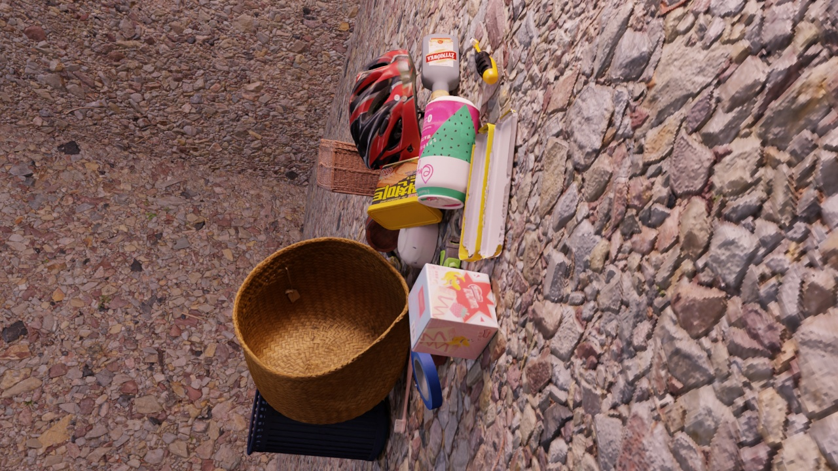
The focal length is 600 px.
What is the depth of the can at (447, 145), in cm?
95.7
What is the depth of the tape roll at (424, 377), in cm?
91.2
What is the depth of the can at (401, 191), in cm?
106.1
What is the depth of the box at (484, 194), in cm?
85.7
